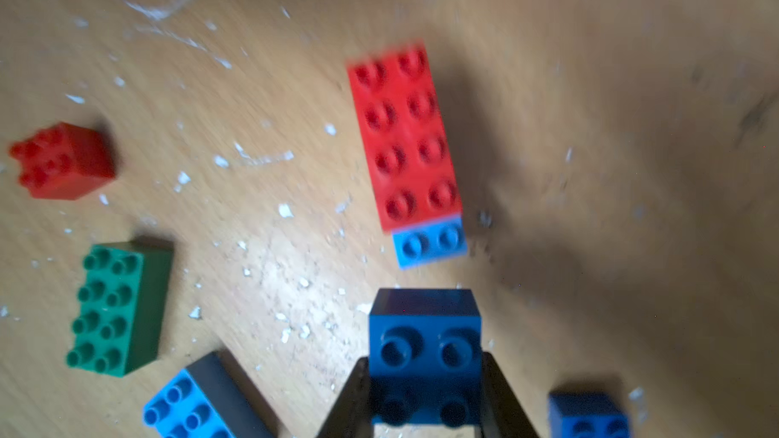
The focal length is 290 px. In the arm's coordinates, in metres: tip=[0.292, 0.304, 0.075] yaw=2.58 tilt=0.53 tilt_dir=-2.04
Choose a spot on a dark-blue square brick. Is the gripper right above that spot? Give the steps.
Dark-blue square brick: pixel (425, 344)
Where the gripper would land: (413, 372)
Offset right in the image ≈ 0.004 m
Offset up in the image ≈ 0.013 m
Image right, in the arm's axes = (cos(yaw), sin(yaw)) = (cos(2.58), sin(2.58)) = (-0.846, 0.533)
Image up, in the arm's axes = (-sin(yaw), cos(yaw)) = (-0.533, -0.846)
Move = offset right × image right + offset up × image up = 0.004 × (-0.846, 0.533) + 0.013 × (-0.533, -0.846) = (-0.010, -0.009) m
Target = tip + move = (0.292, 0.304) + (-0.010, -0.009) = (0.282, 0.295) m
Distance to move = √((-0.010)² + (-0.009)²) = 0.013 m
Lined up (within 0.02 m)? 0.013 < 0.02, so yes
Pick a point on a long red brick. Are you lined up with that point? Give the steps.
Long red brick: pixel (406, 137)
Where the gripper would land: (413, 372)
Offset right in the image ≈ -0.004 m
Offset up in the image ≈ 0.076 m
Image right, in the arm's axes = (cos(yaw), sin(yaw)) = (cos(2.58), sin(2.58)) = (-0.846, 0.533)
Image up, in the arm's axes = (-sin(yaw), cos(yaw)) = (-0.533, -0.846)
Move = offset right × image right + offset up × image up = -0.004 × (-0.846, 0.533) + 0.076 × (-0.533, -0.846) = (-0.037, -0.066) m
Target = tip + move = (0.292, 0.304) + (-0.037, -0.066) = (0.255, 0.238) m
Distance to move = √((-0.037)² + (-0.066)²) = 0.076 m
Lined up (within 0.02 m)? 0.076 ≥ 0.02, so no
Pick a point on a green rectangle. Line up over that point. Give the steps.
Green rectangle: pixel (118, 309)
Where the gripper would land: (413, 372)
Offset right in the image ≈ -0.167 m
Offset up in the image ≈ 0.001 m
Image right, in the arm's axes = (cos(yaw), sin(yaw)) = (cos(2.58), sin(2.58)) = (-0.846, 0.533)
Image up, in the arm's axes = (-sin(yaw), cos(yaw)) = (-0.533, -0.846)
Move = offset right × image right + offset up × image up = -0.167 × (-0.846, 0.533) + 0.001 × (-0.533, -0.846) = (0.141, -0.090) m
Target = tip + move = (0.292, 0.304) + (0.141, -0.090) = (0.433, 0.214) m
Distance to move = √(0.141² + (-0.090)²) = 0.167 m
Lined up before the move (within 0.02 m)? 0.167 ≥ 0.02, so no
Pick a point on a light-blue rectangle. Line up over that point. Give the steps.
Light-blue rectangle: pixel (203, 415)
Where the gripper would land: (413, 372)
Offset right in the image ≈ -0.113 m
Offset up in the image ≈ -0.048 m
Image right, in the arm's axes = (cos(yaw), sin(yaw)) = (cos(2.58), sin(2.58)) = (-0.846, 0.533)
Image up, in the arm's axes = (-sin(yaw), cos(yaw)) = (-0.533, -0.846)
Move = offset right × image right + offset up × image up = -0.113 × (-0.846, 0.533) + (-0.048) × (-0.533, -0.846) = (0.121, -0.020) m
Target = tip + move = (0.292, 0.304) + (0.121, -0.020) = (0.413, 0.284) m
Distance to move = √(0.121² + (-0.020)²) = 0.123 m
Lined up before the move (within 0.02 m)? 0.123 ≥ 0.02, so no
